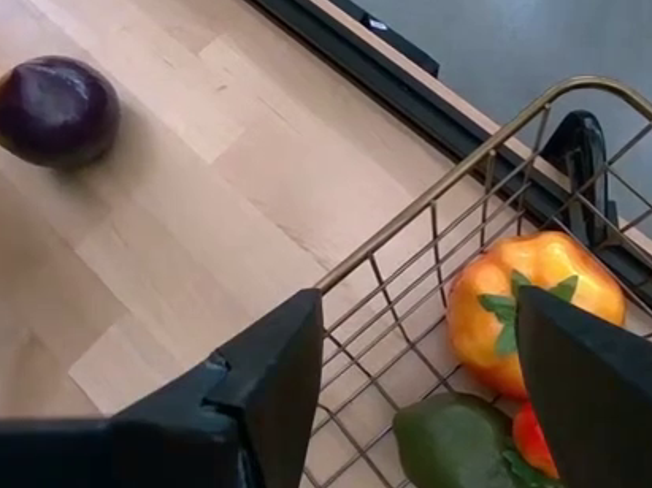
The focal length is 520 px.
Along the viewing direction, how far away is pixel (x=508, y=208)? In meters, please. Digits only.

0.298

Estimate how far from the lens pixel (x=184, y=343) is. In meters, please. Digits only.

0.303

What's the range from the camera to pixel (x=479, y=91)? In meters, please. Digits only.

1.196

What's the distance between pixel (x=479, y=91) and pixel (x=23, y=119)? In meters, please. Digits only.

1.085

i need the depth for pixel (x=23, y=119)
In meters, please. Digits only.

0.298

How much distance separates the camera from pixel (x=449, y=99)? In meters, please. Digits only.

0.307

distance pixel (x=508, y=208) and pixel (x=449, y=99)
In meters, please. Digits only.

0.075

